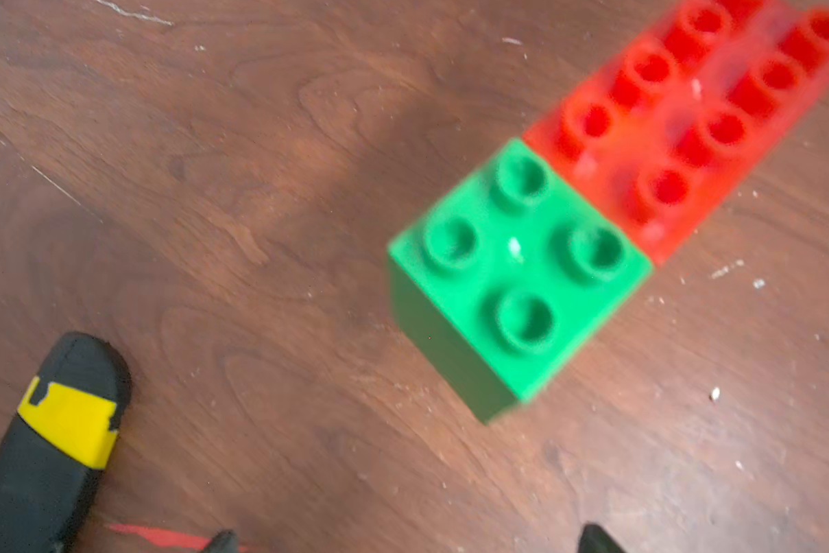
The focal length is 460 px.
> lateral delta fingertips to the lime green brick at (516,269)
For the lime green brick at (516,269): 1.6 cm to the right.
